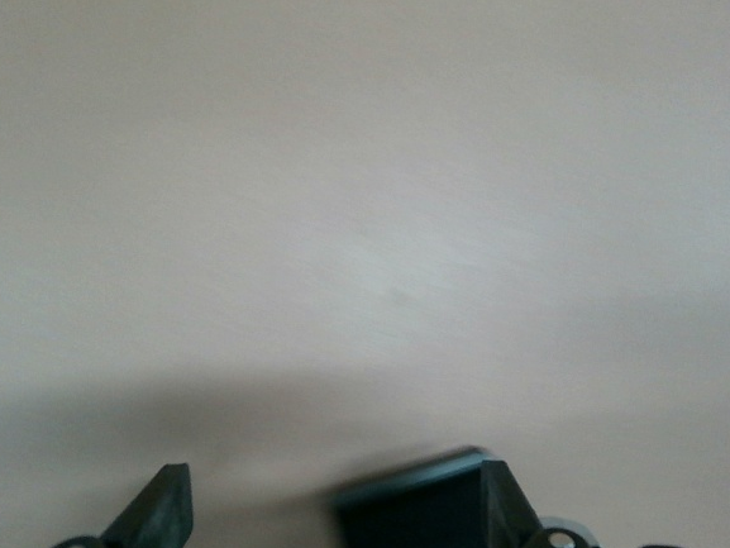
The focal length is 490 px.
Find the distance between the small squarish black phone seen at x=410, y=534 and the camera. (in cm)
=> Looks like 20.8 centimeters.
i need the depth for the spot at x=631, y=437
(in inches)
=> The depth is 9.0 inches.
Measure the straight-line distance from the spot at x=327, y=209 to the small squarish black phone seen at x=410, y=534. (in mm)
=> Roughly 147 millimeters in a straight line.
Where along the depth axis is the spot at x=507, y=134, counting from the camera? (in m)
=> That's 0.240 meters.
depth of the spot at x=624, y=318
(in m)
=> The camera is 0.236 meters from the spot at x=624, y=318.
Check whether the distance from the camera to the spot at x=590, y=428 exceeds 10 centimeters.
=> Yes
